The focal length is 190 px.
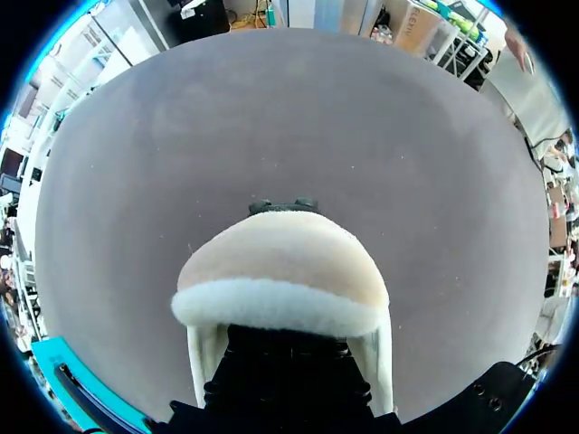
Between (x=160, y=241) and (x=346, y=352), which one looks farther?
(x=160, y=241)

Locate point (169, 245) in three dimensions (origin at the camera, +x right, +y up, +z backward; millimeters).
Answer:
(-103, -21, -144)

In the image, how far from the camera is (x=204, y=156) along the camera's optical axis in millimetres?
153

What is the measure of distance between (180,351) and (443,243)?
0.271 m

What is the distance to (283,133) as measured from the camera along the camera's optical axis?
0.154 metres

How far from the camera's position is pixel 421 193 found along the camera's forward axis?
0.471ft

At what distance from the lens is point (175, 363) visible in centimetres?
12.8

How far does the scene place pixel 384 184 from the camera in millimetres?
145

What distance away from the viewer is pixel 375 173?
0.147 meters

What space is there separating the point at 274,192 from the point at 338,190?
50mm

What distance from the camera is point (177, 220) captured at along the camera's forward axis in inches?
5.76

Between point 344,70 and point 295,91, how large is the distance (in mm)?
75

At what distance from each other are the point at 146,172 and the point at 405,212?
0.252 metres

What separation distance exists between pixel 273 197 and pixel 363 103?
13.5cm

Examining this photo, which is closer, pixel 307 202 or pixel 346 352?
pixel 346 352

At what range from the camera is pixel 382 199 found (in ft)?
0.472

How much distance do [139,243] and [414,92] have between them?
0.357m

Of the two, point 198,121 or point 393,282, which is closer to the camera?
point 393,282

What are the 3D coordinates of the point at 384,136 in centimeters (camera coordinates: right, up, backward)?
(9.1, 8.1, -15.2)

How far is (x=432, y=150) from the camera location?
0.149 m

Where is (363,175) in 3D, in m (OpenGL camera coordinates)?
(0.062, 0.038, -0.147)
